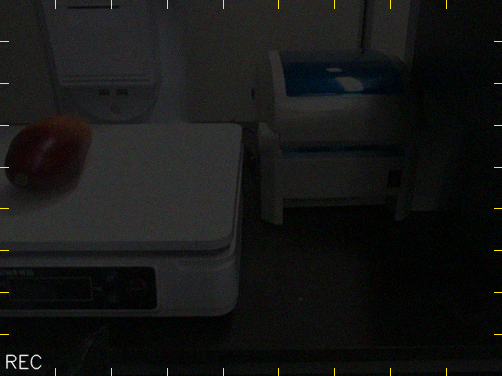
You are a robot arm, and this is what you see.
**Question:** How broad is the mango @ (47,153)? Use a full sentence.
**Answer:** The breadth of the mango @ (47,153) is about 6.8 cm.

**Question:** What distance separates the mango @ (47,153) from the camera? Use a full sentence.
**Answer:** The camera sees the mango @ (47,153) at a depth of 41.9 cm.

